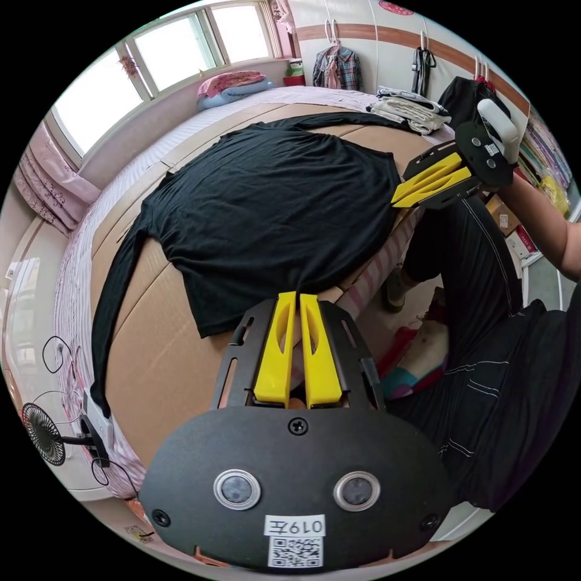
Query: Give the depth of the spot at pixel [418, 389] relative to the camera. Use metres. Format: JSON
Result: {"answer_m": 0.386}
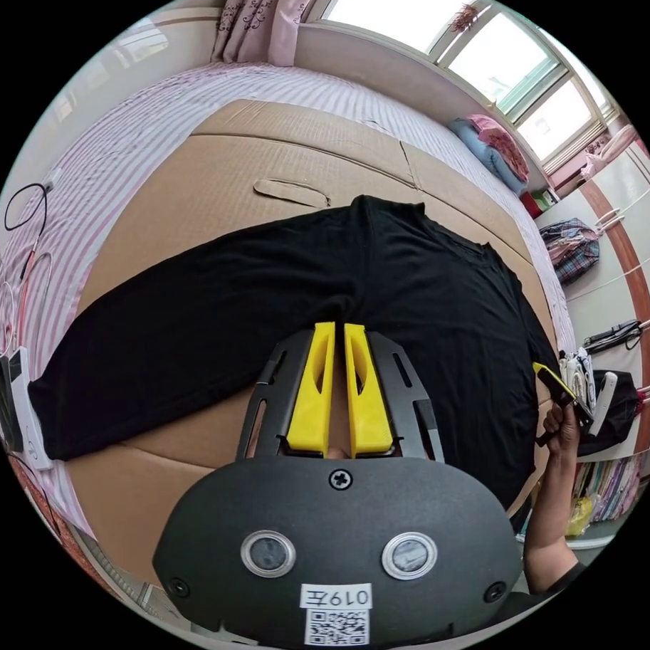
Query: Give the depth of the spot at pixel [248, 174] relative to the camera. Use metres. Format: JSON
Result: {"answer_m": 0.293}
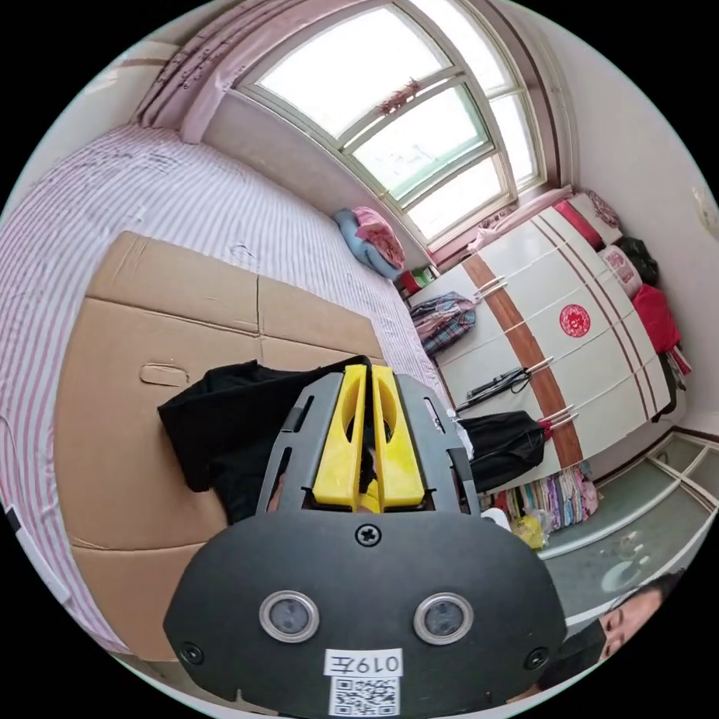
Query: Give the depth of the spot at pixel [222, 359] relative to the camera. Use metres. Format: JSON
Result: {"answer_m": 0.571}
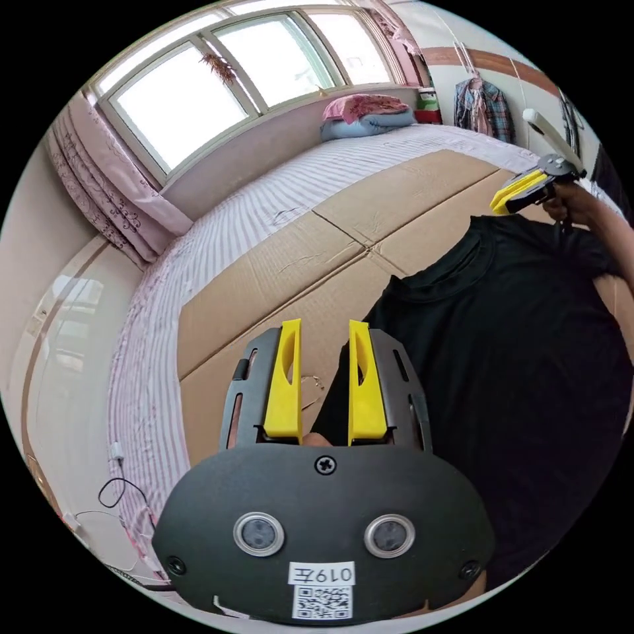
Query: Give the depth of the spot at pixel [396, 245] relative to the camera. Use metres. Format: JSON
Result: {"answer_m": 0.380}
